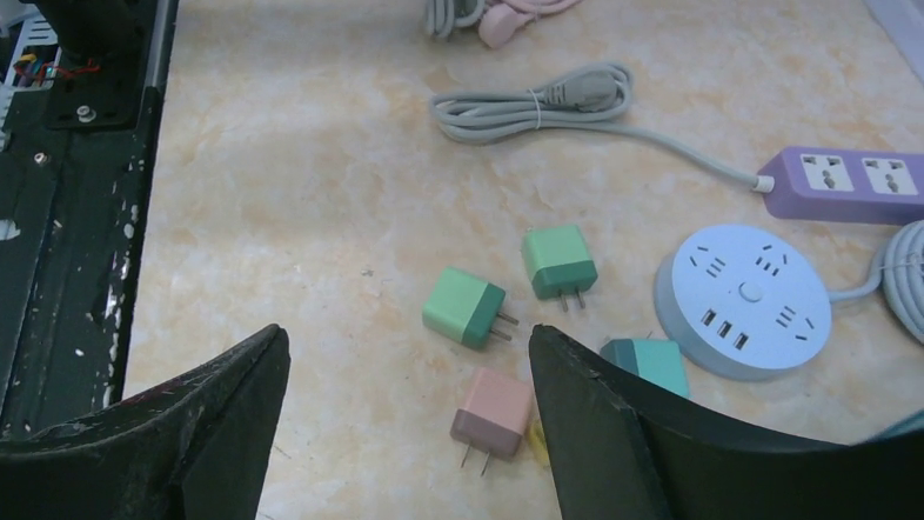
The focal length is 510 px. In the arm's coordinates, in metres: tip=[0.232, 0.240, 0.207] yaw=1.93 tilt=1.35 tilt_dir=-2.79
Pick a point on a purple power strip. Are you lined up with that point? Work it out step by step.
Purple power strip: at (838, 186)
Where the gripper would land if lowered vertically: (397, 441)
Error right in the picture ≈ 0.330 m
Error up in the picture ≈ 0.183 m
Picture right, in the arm's axes = (cos(yaw), sin(yaw)) = (cos(1.93), sin(1.93)) = (-0.352, 0.936)
Picture up, in the arm's axes = (-sin(yaw), cos(yaw)) = (-0.936, -0.352)
Move = error right × picture right + error up × picture up = 0.330 × (-0.352, 0.936) + 0.183 × (-0.936, -0.352) = (-0.287, 0.244) m
Goal = tip + move = (0.232, 0.240) + (-0.287, 0.244) = (-0.055, 0.484) m
Distance to move = √((-0.287)² + 0.244²) = 0.377 m
Lined up (within 0.02 m)? 0.377 ≥ 0.02, so no
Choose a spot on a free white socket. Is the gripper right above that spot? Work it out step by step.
Free white socket: at (742, 304)
Where the gripper would land if lowered vertically: (397, 441)
Error right in the picture ≈ 0.229 m
Error up in the picture ≈ 0.085 m
Picture right, in the arm's axes = (cos(yaw), sin(yaw)) = (cos(1.93), sin(1.93)) = (-0.352, 0.936)
Picture up, in the arm's axes = (-sin(yaw), cos(yaw)) = (-0.936, -0.352)
Move = error right × picture right + error up × picture up = 0.229 × (-0.352, 0.936) + 0.085 × (-0.936, -0.352) = (-0.160, 0.184) m
Goal = tip + move = (0.232, 0.240) + (-0.160, 0.184) = (0.072, 0.424) m
Distance to move = √((-0.160)² + 0.184²) = 0.244 m
Lined up (within 0.02 m)? 0.244 ≥ 0.02, so no
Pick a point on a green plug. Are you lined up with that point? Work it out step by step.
Green plug: at (461, 307)
Where the gripper would land if lowered vertically: (397, 441)
Error right in the picture ≈ 0.039 m
Error up in the picture ≈ 0.081 m
Picture right, in the arm's axes = (cos(yaw), sin(yaw)) = (cos(1.93), sin(1.93)) = (-0.352, 0.936)
Picture up, in the arm's axes = (-sin(yaw), cos(yaw)) = (-0.936, -0.352)
Move = error right × picture right + error up × picture up = 0.039 × (-0.352, 0.936) + 0.081 × (-0.936, -0.352) = (-0.090, 0.008) m
Goal = tip + move = (0.232, 0.240) + (-0.090, 0.008) = (0.142, 0.248) m
Distance to move = √((-0.090)² + 0.008²) = 0.090 m
Lined up (within 0.02 m)? 0.090 ≥ 0.02, so no
